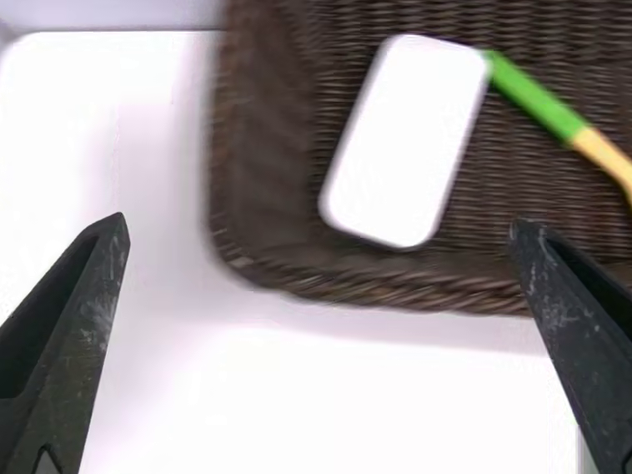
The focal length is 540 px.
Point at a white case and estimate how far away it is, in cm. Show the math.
Location: (397, 159)
Opposite edges: (349, 119), (460, 157)
Size in the image = √((460 − 349)² + (157 − 119)²) = 117 px
Actual size ≈ 6.5 cm
Distance = focal length × actual size / size in the image = 540 × 6.5 / 117 = 30.0 cm
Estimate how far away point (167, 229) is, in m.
0.363
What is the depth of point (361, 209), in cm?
29.1
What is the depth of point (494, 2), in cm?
29.9
